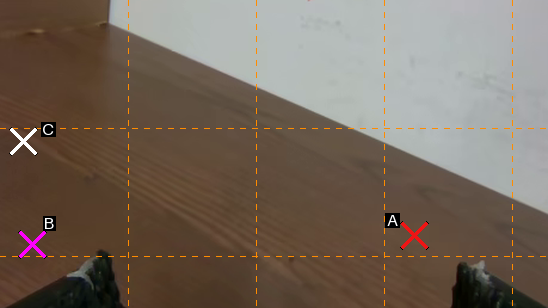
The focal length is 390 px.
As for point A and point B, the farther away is point A.
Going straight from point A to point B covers 36.0 centimeters.
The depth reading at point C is 38.1 centimeters.
